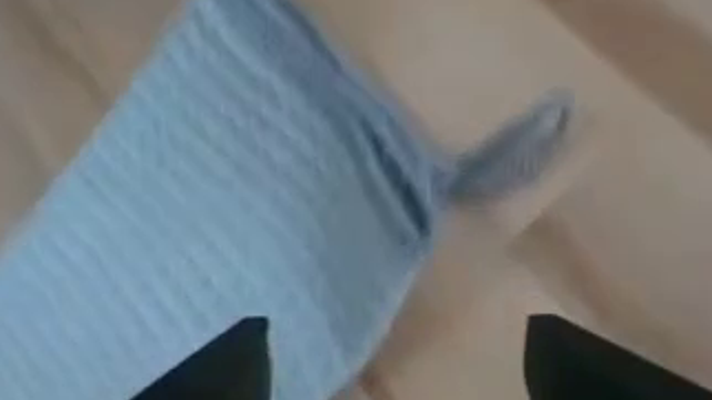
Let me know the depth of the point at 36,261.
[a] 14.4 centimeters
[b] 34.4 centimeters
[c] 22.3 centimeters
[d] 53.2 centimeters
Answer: c
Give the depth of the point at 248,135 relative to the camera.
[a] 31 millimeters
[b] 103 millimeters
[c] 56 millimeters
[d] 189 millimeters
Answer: d
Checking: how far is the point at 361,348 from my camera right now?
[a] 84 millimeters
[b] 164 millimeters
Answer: b
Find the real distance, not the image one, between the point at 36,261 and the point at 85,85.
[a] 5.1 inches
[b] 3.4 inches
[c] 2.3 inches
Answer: c
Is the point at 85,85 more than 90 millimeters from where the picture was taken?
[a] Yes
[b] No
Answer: a
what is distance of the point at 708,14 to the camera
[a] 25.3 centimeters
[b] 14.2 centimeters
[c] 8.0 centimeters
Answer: b
